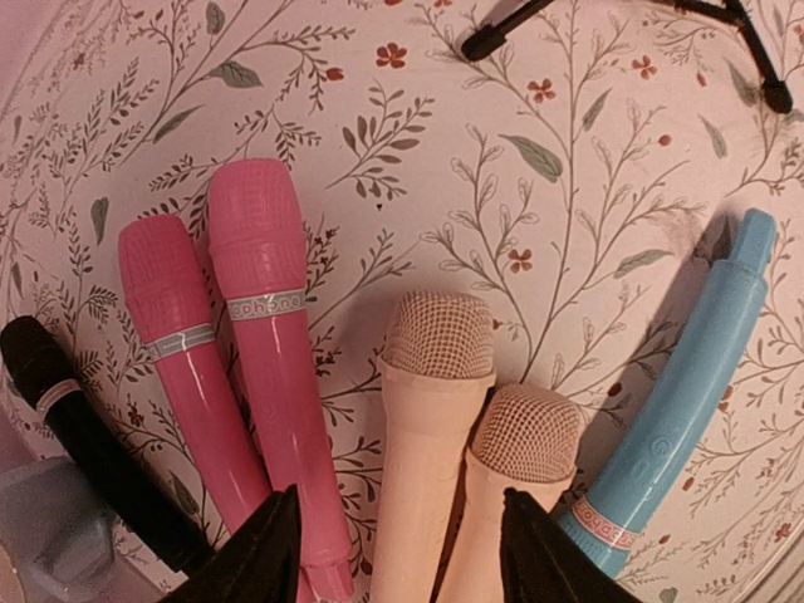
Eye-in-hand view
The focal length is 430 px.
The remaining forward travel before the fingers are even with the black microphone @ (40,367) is 0.104 m.
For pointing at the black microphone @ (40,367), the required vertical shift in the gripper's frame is down.
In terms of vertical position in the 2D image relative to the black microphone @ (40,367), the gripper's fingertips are further down.
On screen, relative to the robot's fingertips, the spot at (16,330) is higher.
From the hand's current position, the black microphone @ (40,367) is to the left.
